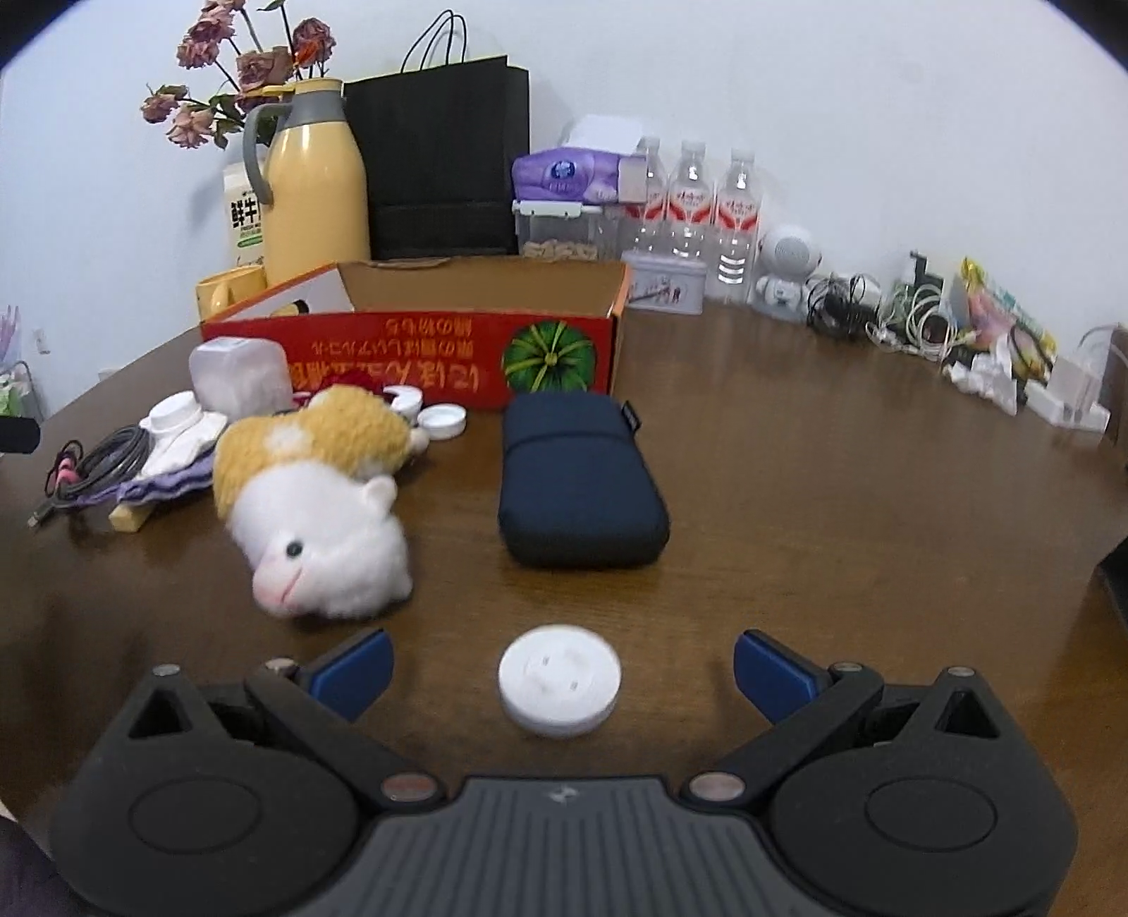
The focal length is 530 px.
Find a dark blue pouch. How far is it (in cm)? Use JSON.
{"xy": [579, 480], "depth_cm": 23.1}
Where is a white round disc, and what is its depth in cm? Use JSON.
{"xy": [560, 678], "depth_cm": 16.7}
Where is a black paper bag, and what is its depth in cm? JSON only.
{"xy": [441, 155], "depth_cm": 54.4}
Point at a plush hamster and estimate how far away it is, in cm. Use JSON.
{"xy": [317, 501], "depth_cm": 17.9}
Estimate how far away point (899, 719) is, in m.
0.07
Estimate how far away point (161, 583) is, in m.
0.20
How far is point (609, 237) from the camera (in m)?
0.58
